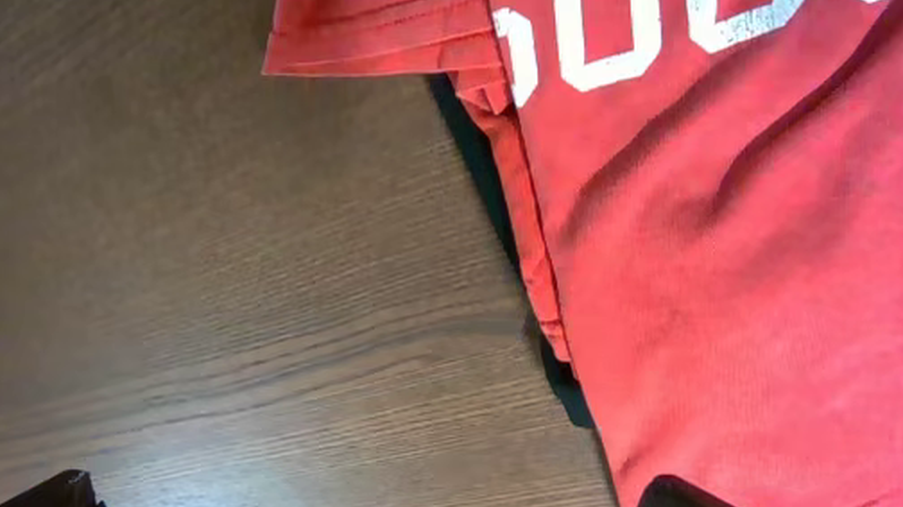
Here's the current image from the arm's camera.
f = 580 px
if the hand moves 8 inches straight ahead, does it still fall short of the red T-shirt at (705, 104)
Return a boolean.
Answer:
false
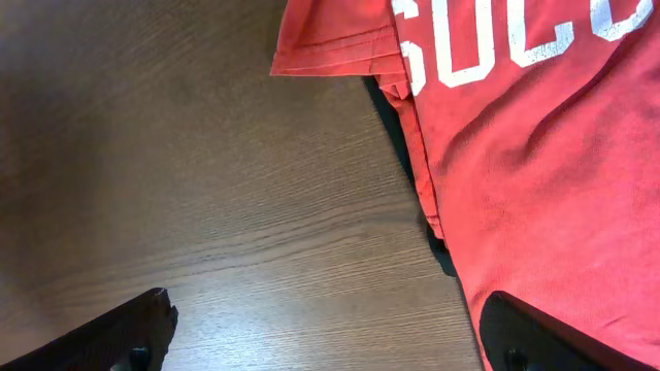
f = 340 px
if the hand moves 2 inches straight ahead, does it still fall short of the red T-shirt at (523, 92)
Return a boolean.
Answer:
true
